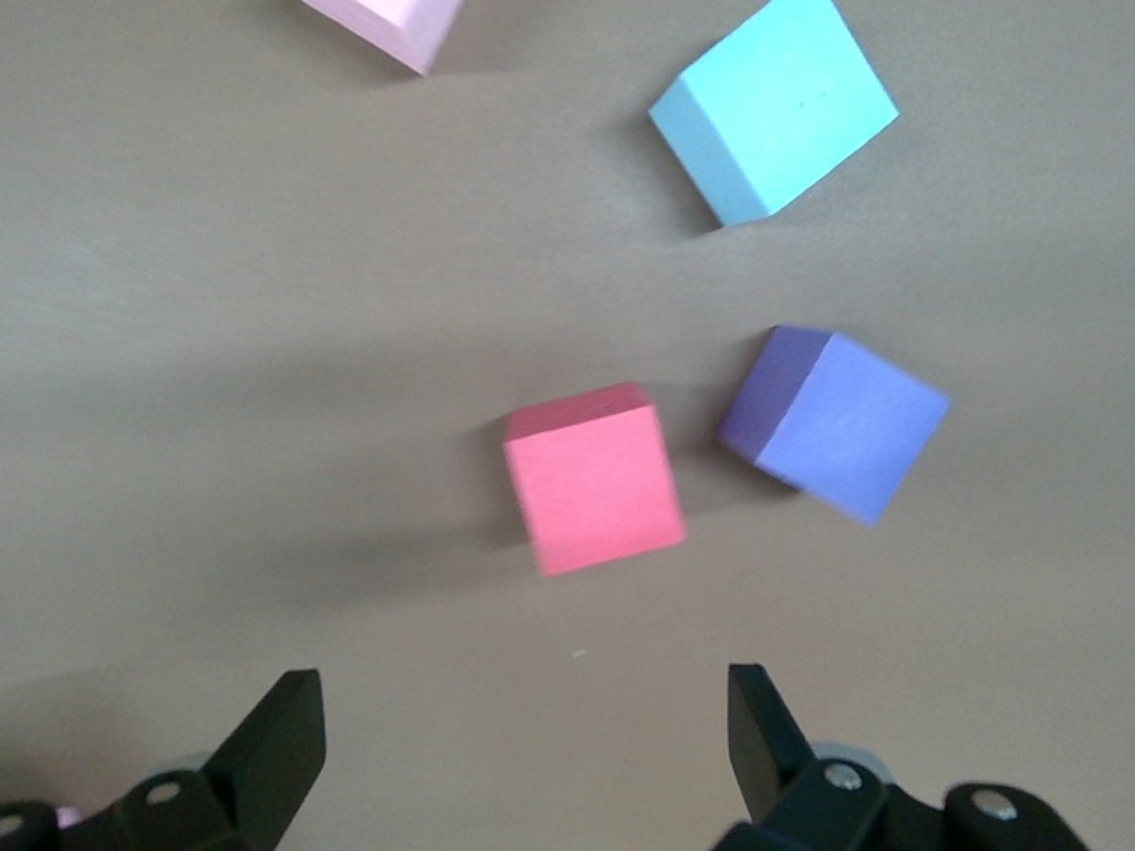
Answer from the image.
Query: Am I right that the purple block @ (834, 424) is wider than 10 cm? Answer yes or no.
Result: no
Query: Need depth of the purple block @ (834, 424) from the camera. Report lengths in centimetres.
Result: Close to 27.3 cm.
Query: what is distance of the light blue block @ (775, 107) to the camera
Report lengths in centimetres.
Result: That's 24.6 cm.
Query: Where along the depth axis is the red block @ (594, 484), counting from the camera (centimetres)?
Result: About 27.6 cm.
